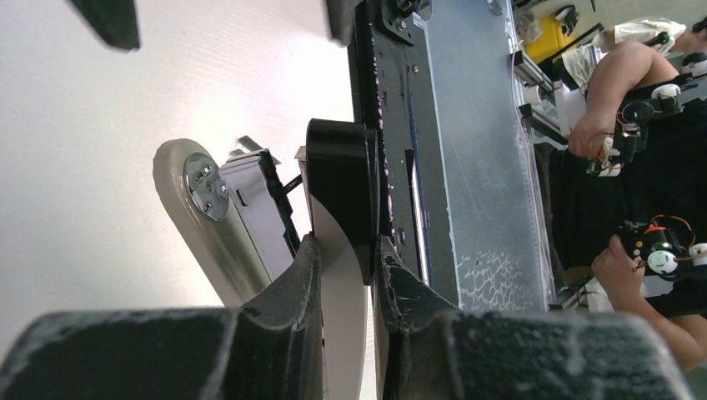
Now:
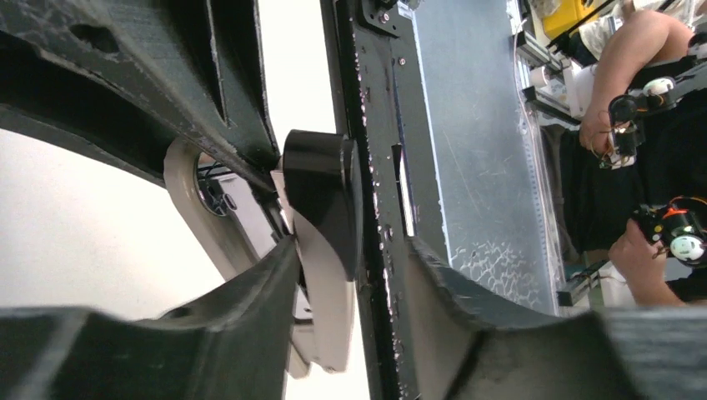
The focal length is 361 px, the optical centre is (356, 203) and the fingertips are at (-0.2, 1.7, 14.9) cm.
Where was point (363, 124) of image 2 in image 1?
[380, 127]
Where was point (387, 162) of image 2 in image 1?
[400, 166]
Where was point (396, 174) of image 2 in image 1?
[409, 178]
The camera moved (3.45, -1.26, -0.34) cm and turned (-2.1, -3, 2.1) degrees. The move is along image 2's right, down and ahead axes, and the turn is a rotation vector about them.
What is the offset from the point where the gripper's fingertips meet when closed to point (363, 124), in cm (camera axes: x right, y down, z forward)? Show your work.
In image 1: (380, 127)
Lens distortion: small
With the camera's turn undone = (380, 127) rotated by (2.1, 3, -2.1) degrees = (396, 111)
Disparity in x = 396 − 363 = 33 px
Pixels from centre = 396 − 356 = 40 px
Depth = (focal length × move right − pixels from centre × move ahead) ÷ disparity = (361 × 3.45 − 40 × (-0.34)) ÷ 33 = (1245.45 − (-13.6)) ÷ 33 = 1259.05 ÷ 33 = 38.2 cm
Right of the camera = (x − centre x) × depth ÷ focal length = (363 − 356) × 38.2 ÷ 361 = 0.7 cm
Down from the camera = (y − centre y) × depth ÷ focal length = (124 − 203) × 38.2 ÷ 361 = -8.4 cm
Offset = (right, down, depth) − fingertips = (0.7, -8.4, 38.2) − (-0.2, 1.7, 14.9) = (0.9, -10.1, 23.3) cm
Between the fingers? no
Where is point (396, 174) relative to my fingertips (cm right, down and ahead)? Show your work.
In image 1: (409, 178)
Lens distortion: small
With the camera's turn undone = (409, 178) rotated by (2.1, 3, -2.1) degrees = (427, 162)
Disparity in x = 427 − 396 = 31 px
Pixels from centre = 427 − 356 = 71 px
Depth = (focal length × move right − pixels from centre × move ahead) ÷ disparity = (361 × 3.45 − 71 × (-0.34)) ÷ 31 = (1245.45 − (-24.14)) ÷ 31 = 1269.59 ÷ 31 = 41.0 cm
Right of the camera = (x − centre x) × depth ÷ focal length = (396 − 356) × 41.0 ÷ 361 = 4.5 cm
Down from the camera = (y − centre y) × depth ÷ focal length = (174 − 203) × 41.0 ÷ 361 = -3.3 cm
Offset = (right, down, depth) − fingertips = (4.5, -3.3, 41.0) − (-0.2, 1.7, 14.9) = (4.7, -5.0, 26.1) cm
Between the fingers? no
